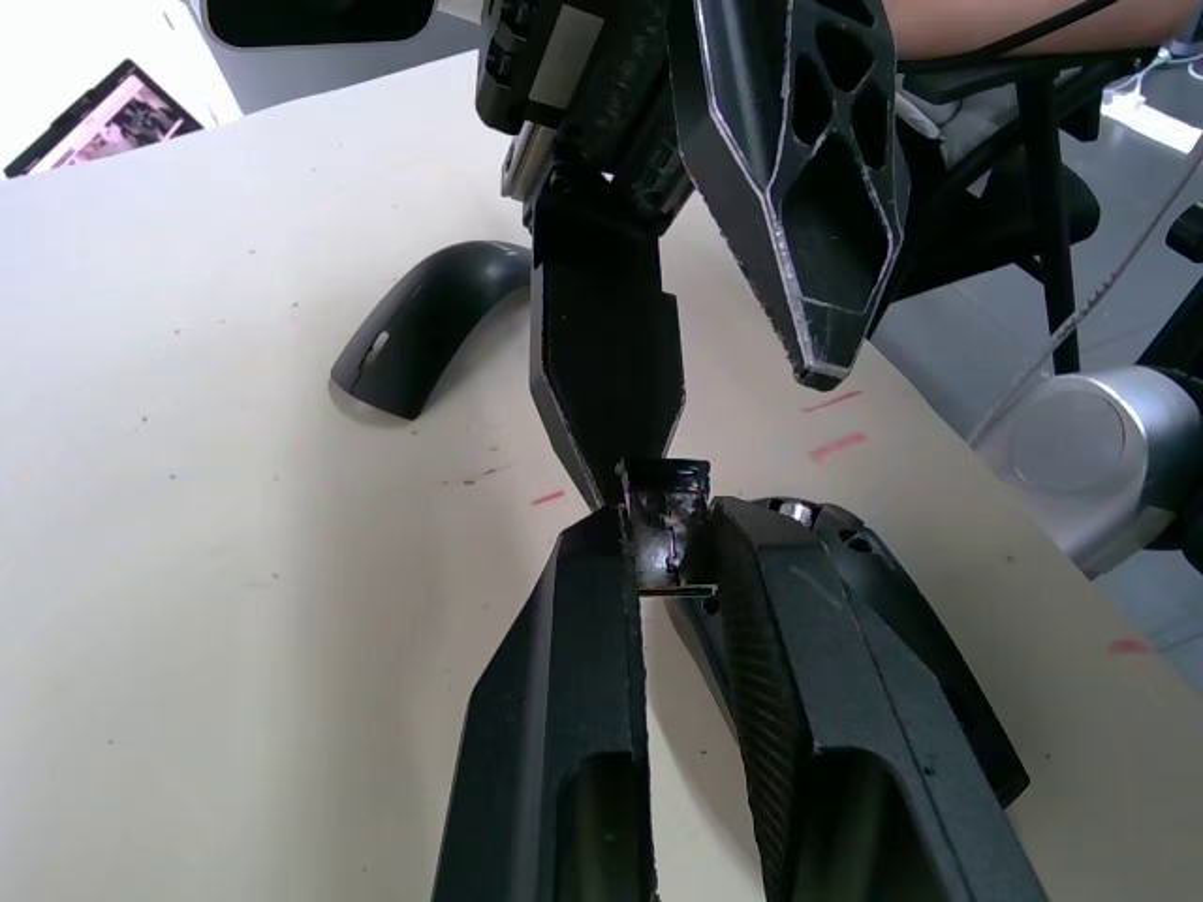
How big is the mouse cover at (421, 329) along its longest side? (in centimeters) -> 9.4 centimeters.
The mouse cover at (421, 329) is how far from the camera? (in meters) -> 0.304 meters.
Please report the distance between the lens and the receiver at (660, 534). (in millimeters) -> 104 millimeters.
